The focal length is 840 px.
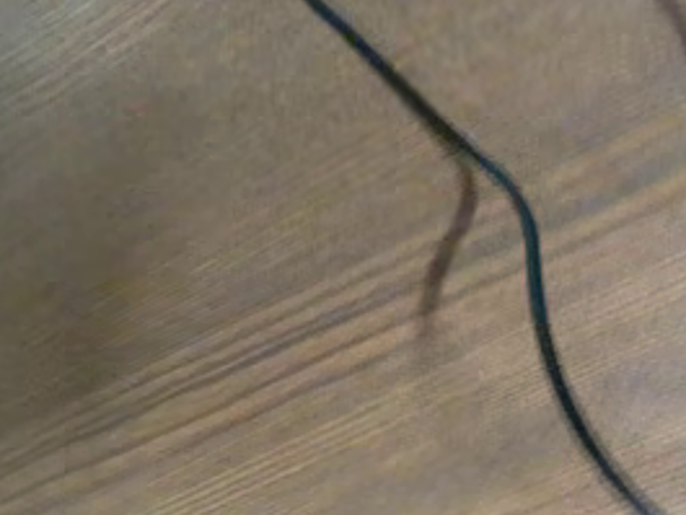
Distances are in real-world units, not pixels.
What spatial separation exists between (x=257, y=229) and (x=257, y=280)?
21 mm

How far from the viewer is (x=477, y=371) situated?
306mm

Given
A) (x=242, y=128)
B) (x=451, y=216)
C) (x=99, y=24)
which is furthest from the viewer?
(x=99, y=24)

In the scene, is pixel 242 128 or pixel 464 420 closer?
pixel 464 420

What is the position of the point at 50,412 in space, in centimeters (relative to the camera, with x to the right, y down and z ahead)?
(-12.6, 6.7, 34.9)

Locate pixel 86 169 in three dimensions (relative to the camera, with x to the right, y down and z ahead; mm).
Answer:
(-115, -40, 364)

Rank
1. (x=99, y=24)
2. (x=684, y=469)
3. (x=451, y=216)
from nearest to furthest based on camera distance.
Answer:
(x=684, y=469) < (x=451, y=216) < (x=99, y=24)

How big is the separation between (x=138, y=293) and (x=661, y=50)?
0.217 meters

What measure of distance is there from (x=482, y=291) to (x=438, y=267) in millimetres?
18

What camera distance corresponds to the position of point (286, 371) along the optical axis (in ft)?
1.065

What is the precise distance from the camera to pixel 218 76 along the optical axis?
1.160 ft

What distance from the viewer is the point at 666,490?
0.935 ft

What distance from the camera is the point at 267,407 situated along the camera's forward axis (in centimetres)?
32.4

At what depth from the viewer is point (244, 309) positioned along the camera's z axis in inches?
13.10

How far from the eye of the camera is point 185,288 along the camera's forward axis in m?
0.342

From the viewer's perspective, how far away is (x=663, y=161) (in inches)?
11.86

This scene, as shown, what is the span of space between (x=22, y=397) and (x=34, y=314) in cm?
3.7

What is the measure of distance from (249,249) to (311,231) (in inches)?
1.05

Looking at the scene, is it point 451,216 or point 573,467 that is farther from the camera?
point 451,216

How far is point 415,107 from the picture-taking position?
0.328 metres

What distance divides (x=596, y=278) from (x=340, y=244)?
0.091m

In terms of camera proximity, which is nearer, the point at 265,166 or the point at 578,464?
the point at 578,464

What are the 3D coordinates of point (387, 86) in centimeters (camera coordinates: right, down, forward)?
(1.6, -6.7, 33.2)
